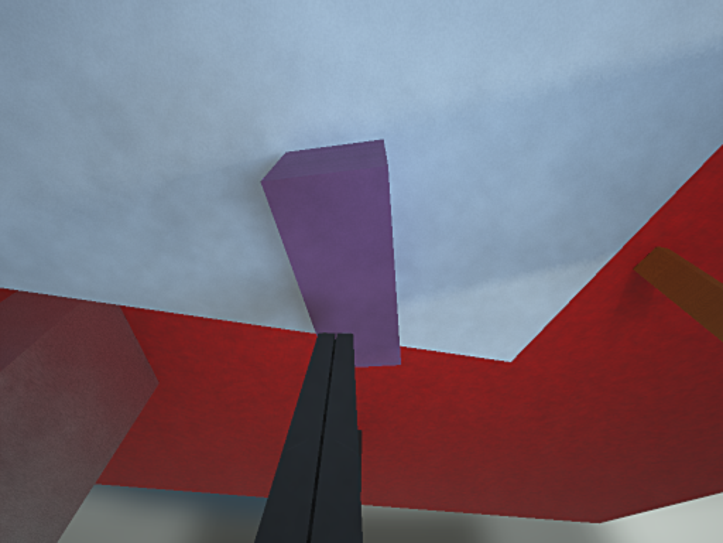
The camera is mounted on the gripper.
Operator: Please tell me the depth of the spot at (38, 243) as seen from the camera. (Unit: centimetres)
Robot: 16.8cm.
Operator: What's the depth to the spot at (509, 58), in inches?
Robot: 4.2in.
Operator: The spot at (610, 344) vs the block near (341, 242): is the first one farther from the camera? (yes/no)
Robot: Yes.
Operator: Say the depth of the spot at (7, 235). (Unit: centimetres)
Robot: 16.4cm.
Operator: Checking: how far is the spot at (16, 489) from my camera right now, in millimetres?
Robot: 904mm.
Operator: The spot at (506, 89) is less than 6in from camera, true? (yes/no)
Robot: Yes.
